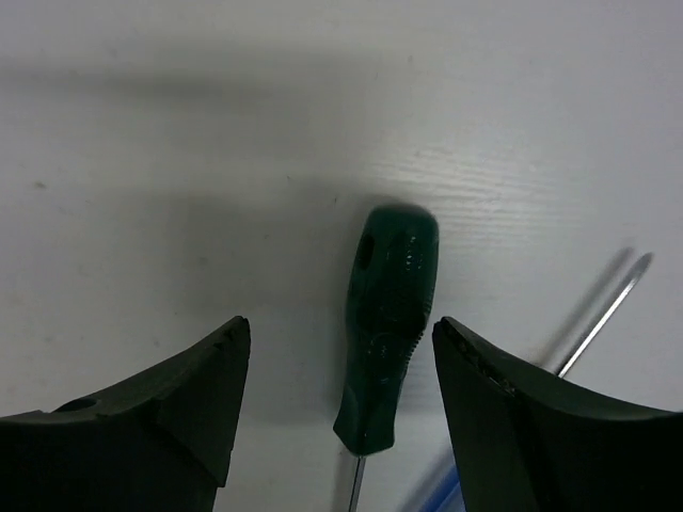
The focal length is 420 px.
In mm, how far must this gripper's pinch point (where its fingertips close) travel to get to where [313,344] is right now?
30

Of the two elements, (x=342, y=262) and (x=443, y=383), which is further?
(x=342, y=262)

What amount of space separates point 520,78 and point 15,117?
0.612 feet

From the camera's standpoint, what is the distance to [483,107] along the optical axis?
0.514 feet

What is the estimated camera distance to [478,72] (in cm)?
15.4

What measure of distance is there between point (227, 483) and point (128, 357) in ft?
0.236

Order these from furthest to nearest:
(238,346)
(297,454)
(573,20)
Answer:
(297,454) → (573,20) → (238,346)

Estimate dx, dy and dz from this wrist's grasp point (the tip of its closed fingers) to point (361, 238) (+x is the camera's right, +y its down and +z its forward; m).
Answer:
(0.007, -0.031, 0.005)

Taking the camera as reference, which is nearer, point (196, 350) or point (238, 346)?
point (196, 350)

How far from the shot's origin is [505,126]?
0.158m

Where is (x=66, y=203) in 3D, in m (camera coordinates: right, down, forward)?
(-0.107, -0.021, 0.159)

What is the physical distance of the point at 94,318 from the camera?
169 mm

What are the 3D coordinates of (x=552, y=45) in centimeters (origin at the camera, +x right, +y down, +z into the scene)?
(7.6, -7.9, 15.4)

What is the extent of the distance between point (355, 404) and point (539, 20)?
15.6 cm

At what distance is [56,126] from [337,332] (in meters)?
0.132

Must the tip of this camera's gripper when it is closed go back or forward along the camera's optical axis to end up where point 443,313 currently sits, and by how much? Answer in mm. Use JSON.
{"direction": "forward", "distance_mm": 24}

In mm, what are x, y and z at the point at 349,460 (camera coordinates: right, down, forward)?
(1, 90, 187)

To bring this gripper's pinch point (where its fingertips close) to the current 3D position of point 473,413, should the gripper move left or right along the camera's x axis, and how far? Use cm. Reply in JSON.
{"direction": "right", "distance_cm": 3.3}

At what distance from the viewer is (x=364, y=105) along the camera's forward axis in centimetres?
15.5

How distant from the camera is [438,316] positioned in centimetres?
17.3

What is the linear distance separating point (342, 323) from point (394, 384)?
3.4 centimetres

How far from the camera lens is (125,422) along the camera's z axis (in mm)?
64

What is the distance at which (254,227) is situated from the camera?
0.164 metres

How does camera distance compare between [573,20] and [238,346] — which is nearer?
[238,346]

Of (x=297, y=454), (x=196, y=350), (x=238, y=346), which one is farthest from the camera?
(x=297, y=454)

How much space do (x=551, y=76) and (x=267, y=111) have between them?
10.7 cm

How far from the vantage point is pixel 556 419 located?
62mm
